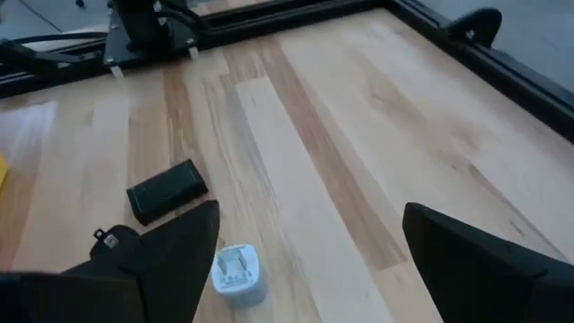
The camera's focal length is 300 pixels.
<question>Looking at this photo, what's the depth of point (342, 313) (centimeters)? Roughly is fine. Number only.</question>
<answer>19</answer>
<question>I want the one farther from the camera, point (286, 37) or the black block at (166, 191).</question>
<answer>point (286, 37)</answer>
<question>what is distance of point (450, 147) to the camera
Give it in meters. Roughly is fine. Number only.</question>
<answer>0.28</answer>
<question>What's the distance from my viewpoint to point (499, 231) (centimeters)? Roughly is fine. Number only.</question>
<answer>22</answer>
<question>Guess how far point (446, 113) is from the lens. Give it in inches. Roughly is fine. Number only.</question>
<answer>12</answer>
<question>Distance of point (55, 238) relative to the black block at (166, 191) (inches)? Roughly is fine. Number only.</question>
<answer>4</answer>
